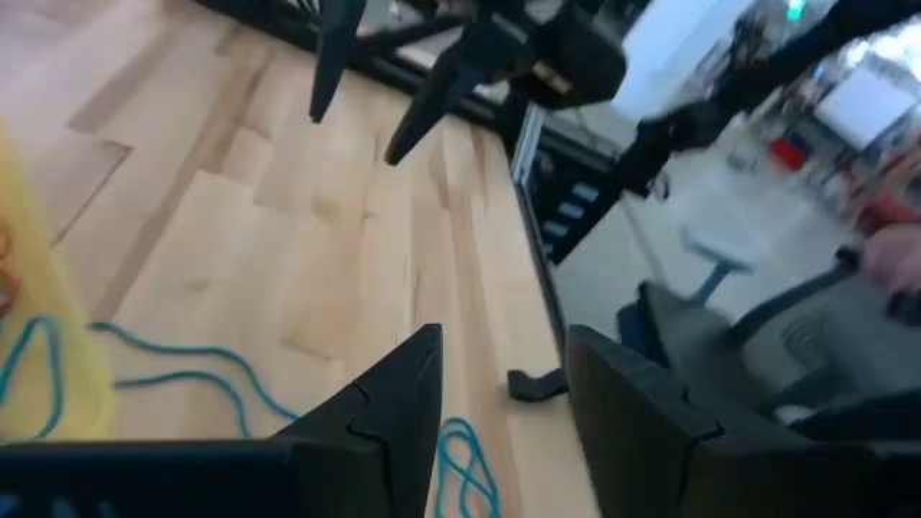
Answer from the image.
<question>Are my fingertips within 20 cm of the shallow translucent yellow plastic bin located at (30,264)?</question>
<answer>Nope</answer>
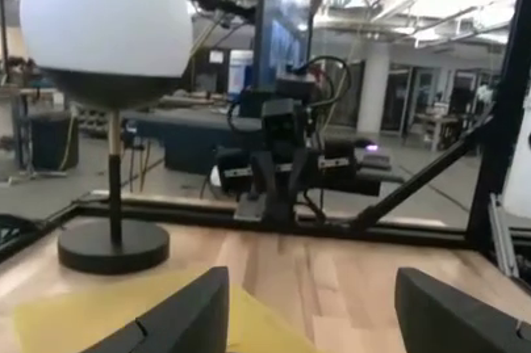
<question>Are my fingertips within 10 cm of the shallow translucent yellow plastic bin located at (63,323)?</question>
<answer>Nope</answer>
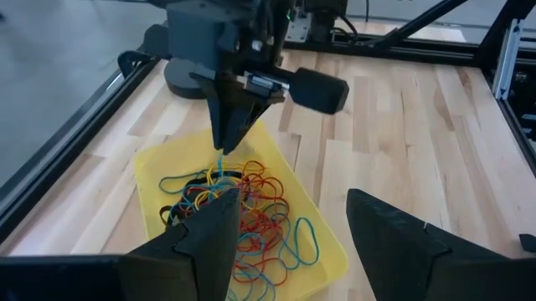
<question>Are my fingertips within 20 cm of the shallow translucent yellow plastic bin located at (187,155)?</question>
<answer>Nope</answer>
